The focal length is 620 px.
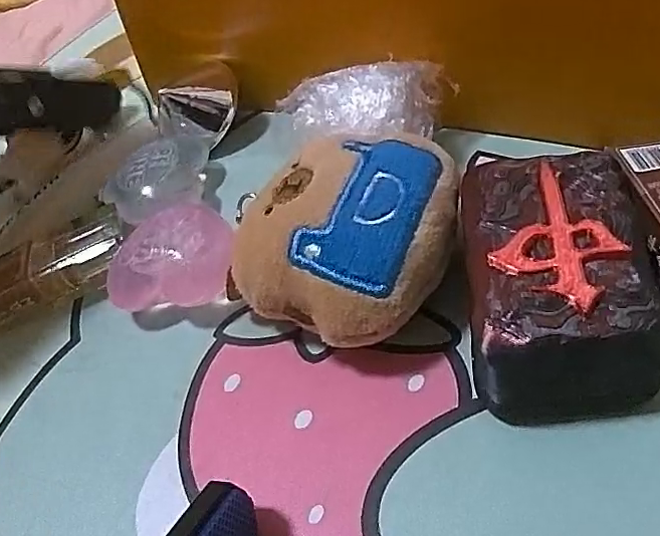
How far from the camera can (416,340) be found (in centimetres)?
13.9

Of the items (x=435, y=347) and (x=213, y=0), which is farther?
(x=213, y=0)

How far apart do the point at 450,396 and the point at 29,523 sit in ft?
0.354

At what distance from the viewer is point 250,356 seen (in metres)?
0.147

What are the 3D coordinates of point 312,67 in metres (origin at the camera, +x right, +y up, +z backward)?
(-0.008, 0.066, -0.197)

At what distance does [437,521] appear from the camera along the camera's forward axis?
4.28 inches

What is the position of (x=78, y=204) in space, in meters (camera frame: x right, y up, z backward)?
(-0.086, 0.022, -0.196)

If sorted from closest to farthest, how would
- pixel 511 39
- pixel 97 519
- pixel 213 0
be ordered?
pixel 97 519 < pixel 511 39 < pixel 213 0

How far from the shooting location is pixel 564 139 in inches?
6.82

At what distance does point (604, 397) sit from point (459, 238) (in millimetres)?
56

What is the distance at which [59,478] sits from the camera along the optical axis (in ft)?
0.448

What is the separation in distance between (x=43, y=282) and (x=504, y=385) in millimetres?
133

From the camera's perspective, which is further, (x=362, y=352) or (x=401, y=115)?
(x=401, y=115)

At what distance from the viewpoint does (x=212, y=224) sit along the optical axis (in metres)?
0.162

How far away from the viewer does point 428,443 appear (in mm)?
120

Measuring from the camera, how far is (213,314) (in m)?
0.159

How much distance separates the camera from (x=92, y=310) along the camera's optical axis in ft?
0.568

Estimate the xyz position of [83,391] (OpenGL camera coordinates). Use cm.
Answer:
(-6.7, -3.1, -15.3)

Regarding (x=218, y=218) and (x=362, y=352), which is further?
(x=218, y=218)

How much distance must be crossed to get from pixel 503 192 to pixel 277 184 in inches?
1.99

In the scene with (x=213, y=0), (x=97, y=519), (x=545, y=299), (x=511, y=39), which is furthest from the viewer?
(x=213, y=0)

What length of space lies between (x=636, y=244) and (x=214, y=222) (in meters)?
0.105

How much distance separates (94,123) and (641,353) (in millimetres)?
198
